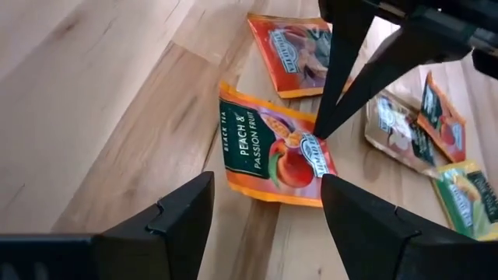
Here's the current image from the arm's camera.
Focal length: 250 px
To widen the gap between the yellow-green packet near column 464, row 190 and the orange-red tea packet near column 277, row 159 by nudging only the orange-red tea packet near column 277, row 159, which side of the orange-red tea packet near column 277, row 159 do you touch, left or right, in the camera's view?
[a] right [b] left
[a] right
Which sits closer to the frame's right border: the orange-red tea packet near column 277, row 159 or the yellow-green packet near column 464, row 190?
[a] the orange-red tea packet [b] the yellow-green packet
[b] the yellow-green packet
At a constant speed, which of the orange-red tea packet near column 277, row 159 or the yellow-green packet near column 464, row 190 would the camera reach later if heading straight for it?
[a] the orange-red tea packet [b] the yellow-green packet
[b] the yellow-green packet
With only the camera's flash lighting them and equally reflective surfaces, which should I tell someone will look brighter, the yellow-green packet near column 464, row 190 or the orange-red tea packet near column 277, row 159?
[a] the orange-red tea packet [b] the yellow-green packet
[a] the orange-red tea packet
